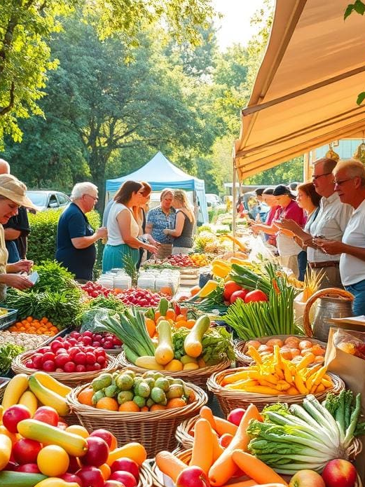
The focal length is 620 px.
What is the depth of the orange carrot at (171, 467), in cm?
194.4
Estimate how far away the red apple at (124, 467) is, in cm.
192.8
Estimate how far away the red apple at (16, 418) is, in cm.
194.7
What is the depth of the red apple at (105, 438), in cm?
197.1
